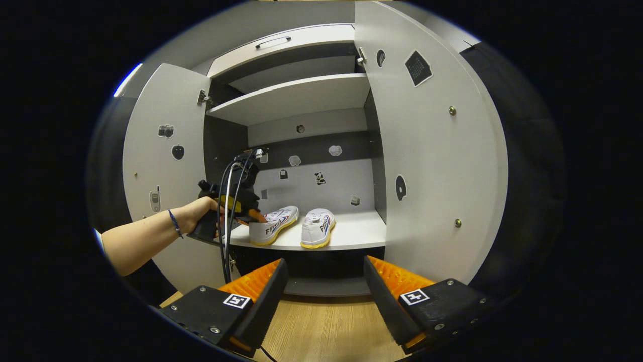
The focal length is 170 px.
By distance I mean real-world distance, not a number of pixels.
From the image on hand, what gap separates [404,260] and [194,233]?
1.251 ft

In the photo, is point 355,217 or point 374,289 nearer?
point 374,289

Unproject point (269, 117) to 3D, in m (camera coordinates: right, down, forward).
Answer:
(-0.217, -0.312, 0.569)

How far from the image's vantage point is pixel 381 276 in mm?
103

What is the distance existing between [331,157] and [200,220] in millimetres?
503

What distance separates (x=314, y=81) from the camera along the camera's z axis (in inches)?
13.20

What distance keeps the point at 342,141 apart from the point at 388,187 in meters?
0.356

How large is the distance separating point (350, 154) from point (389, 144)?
339mm

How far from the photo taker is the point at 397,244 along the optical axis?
0.255 metres

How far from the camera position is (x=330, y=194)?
630 millimetres

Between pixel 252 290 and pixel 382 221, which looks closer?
pixel 252 290

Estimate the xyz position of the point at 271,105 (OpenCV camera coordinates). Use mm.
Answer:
(-174, -304, 458)

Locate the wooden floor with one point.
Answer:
(327, 332)

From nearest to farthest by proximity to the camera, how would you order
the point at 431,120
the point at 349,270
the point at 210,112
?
the point at 431,120
the point at 210,112
the point at 349,270

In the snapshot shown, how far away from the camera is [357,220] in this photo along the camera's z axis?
0.500 metres

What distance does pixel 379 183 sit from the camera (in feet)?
1.567

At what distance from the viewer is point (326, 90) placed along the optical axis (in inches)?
15.63

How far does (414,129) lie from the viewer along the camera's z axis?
0.519 ft
